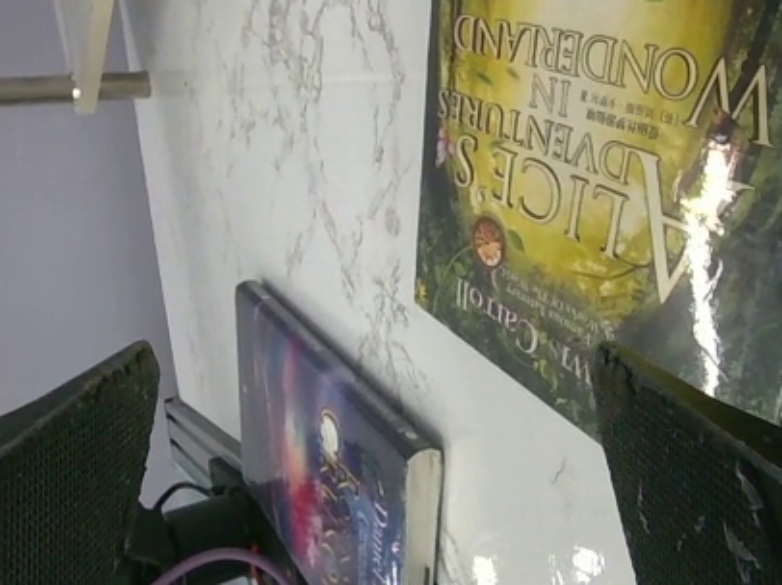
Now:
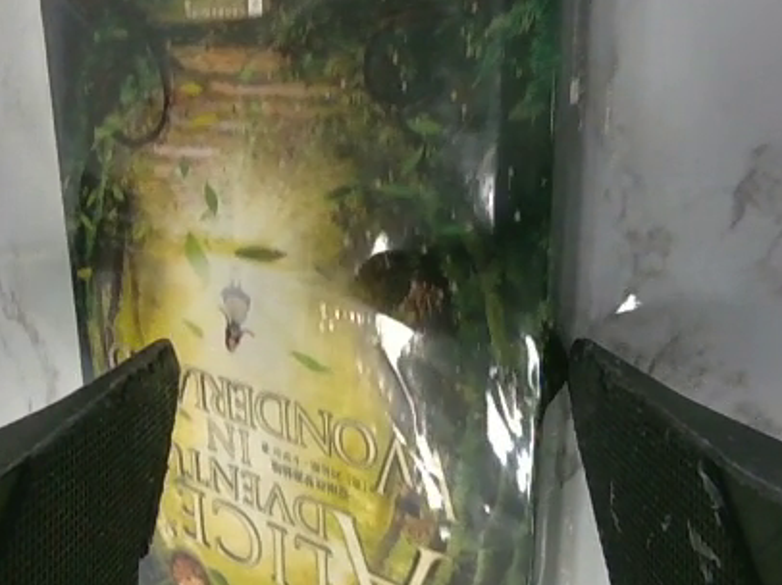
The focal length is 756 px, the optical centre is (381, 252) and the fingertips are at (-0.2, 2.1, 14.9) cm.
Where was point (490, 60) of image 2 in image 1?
out of view
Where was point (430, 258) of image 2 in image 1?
out of view
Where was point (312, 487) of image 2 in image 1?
[623, 130]
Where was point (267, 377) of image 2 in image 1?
[600, 18]
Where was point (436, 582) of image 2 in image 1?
[732, 216]
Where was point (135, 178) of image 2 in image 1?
out of view
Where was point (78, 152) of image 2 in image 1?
out of view
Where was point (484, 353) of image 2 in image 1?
out of view
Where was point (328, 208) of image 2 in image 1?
out of view
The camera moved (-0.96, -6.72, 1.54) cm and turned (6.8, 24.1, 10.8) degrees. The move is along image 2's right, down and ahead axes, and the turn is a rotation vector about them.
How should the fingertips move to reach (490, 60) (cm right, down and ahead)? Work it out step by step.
Match in image 1: out of view, so can't triangulate
Depth by eye: about 13.2 cm
Right of the camera = (x - centre x) * depth / focal length = (490 - 381) * 13.2 / 756 = 1.9 cm
Down from the camera = (y - centre y) * depth / focal length = (60 - 252) * 13.2 / 756 = -3.4 cm
From the fingertips = (right, down, depth) - fingertips = (1.9, -3.4, 13.2) - (-0.2, 2.1, 14.9) = (2.1, -5.5, -1.7) cm
Would closing now pinch that exact spot? no
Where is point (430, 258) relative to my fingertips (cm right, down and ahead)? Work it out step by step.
Match in image 1: out of view, so can't triangulate
Depth by eye: about 14.8 cm
Right of the camera = (x - centre x) * depth / focal length = (430 - 381) * 14.8 / 756 = 1.0 cm
Down from the camera = (y - centre y) * depth / focal length = (258 - 252) * 14.8 / 756 = 0.1 cm
From the fingertips = (right, down, depth) - fingertips = (1.0, 0.1, 14.8) - (-0.2, 2.1, 14.9) = (1.2, -2.0, -0.1) cm
Would closing now pinch that exact spot? maybe
